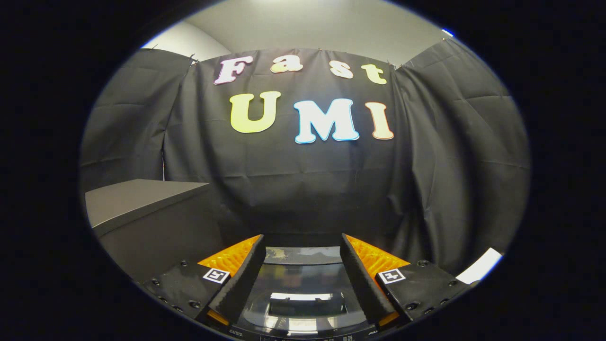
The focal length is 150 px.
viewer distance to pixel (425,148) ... 69.4cm
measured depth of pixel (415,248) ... 66.7cm
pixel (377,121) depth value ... 83.0cm
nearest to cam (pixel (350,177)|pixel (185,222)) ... Pixel (185,222)
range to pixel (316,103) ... 80.7cm
